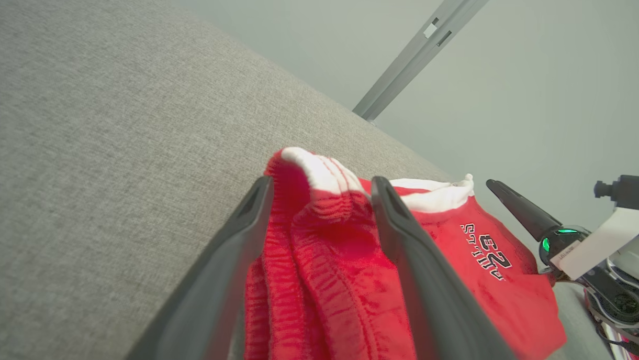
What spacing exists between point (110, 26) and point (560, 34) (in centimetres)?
75.7

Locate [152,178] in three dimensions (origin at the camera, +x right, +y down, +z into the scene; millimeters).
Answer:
(-80, -1, 121)

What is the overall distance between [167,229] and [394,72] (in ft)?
1.94

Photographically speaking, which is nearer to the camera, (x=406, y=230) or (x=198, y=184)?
(x=406, y=230)

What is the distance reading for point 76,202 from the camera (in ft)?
0.32

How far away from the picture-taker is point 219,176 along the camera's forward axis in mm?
142

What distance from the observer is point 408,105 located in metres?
0.64

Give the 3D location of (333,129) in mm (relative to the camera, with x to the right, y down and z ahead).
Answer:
(15, -51, 253)

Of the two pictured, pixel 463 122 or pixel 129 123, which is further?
pixel 463 122

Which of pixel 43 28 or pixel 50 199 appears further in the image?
pixel 43 28

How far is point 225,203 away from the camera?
0.14m

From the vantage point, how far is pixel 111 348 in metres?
0.08

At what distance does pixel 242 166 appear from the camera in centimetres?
15.6

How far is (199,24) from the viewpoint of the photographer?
236mm

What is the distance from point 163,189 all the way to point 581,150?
100.1cm

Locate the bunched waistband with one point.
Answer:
(324, 262)

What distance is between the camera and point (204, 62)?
201mm

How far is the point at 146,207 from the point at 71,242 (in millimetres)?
28
